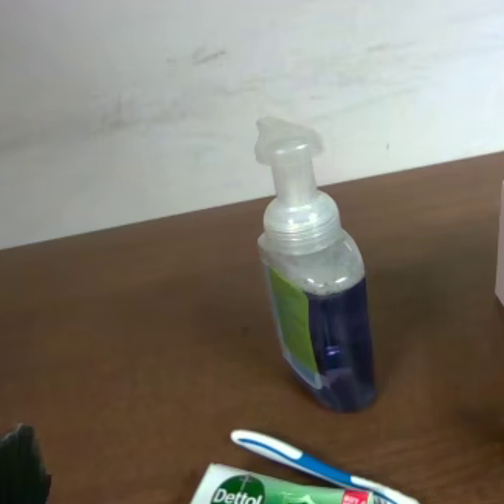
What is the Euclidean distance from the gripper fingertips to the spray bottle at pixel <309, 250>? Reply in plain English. 6.6 inches in a straight line.
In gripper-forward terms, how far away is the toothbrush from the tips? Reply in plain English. Approximately 6.0 inches.
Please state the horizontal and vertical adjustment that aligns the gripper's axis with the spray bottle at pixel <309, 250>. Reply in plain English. It's 0.4 inches to the right and 1.2 inches down.
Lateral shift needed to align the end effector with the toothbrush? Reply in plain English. Estimate: 0.8 inches to the left.
